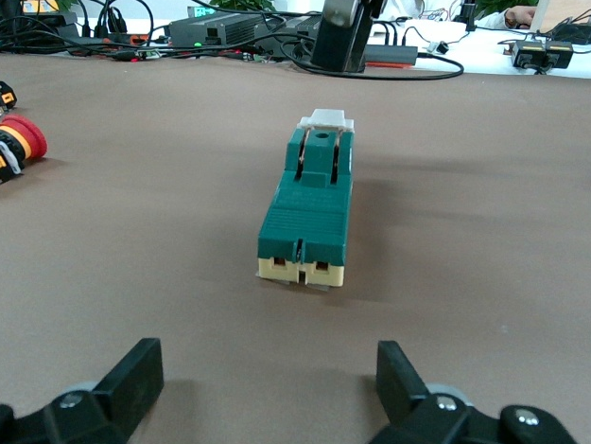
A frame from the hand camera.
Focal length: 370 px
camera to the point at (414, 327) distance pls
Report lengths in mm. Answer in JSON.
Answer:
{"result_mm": 168}
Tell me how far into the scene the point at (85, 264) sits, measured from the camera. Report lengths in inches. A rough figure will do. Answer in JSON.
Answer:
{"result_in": 8}
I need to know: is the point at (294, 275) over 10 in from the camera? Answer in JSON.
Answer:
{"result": false}
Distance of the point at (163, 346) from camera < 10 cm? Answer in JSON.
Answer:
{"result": false}
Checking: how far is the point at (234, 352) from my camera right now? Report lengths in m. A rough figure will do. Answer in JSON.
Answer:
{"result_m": 0.16}
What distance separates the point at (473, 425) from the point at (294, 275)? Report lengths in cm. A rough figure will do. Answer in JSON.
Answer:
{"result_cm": 10}
